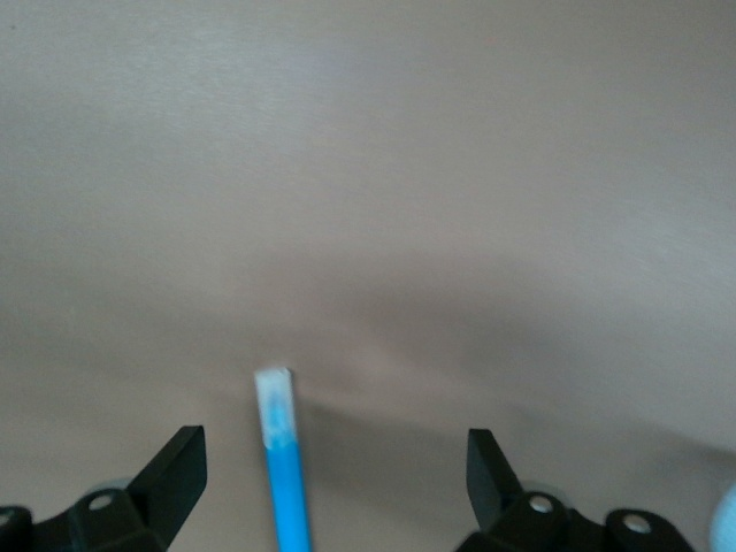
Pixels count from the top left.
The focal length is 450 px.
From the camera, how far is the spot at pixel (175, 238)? 20.2 cm
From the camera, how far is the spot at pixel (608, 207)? 19.7 cm
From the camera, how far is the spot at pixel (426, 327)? 20.7 cm
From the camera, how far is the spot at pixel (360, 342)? 20.9 cm
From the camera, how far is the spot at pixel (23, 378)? 21.4 cm
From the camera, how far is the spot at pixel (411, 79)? 18.9 cm
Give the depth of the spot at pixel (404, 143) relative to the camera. 19.4 cm
